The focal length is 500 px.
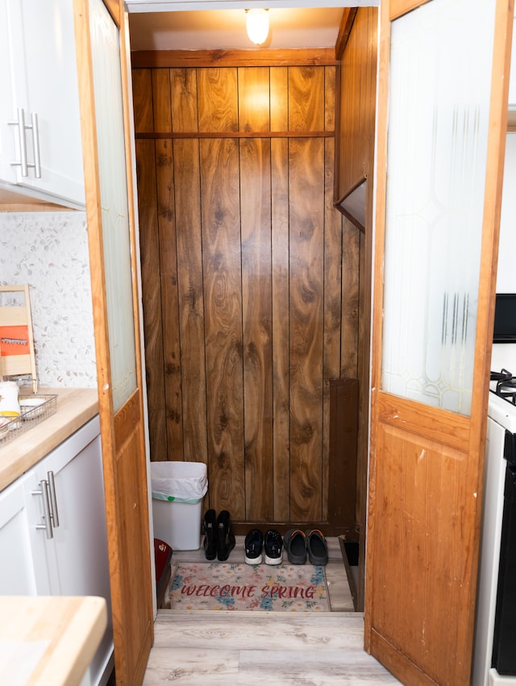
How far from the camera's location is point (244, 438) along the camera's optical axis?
2.94 metres

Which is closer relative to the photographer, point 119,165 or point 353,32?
point 119,165

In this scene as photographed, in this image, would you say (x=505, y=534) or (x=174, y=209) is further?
(x=174, y=209)

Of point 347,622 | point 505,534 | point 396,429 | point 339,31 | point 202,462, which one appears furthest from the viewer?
point 202,462

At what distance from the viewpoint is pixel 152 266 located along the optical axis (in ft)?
9.25

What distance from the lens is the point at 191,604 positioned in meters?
2.37

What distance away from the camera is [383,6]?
143 centimetres

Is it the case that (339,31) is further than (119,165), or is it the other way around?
(339,31)

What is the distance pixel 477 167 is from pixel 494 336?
1.03 meters

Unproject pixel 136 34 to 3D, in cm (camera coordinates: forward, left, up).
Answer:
(249, 60, 153)

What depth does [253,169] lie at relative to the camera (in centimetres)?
274

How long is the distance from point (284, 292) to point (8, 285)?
152 cm

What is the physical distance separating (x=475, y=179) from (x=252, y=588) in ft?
6.98

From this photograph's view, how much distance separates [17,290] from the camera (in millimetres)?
1622

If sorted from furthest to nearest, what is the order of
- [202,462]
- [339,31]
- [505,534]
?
1. [202,462]
2. [339,31]
3. [505,534]

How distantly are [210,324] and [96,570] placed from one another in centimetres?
157

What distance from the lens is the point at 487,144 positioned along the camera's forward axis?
3.96 feet

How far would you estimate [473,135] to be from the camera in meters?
1.26

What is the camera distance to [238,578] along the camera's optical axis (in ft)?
8.47

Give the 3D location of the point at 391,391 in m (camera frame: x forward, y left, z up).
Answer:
(1.55, -0.41, -0.15)

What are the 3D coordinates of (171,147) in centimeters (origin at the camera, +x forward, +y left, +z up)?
(274, 47, 107)

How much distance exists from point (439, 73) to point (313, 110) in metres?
1.46

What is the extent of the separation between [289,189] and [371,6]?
122cm
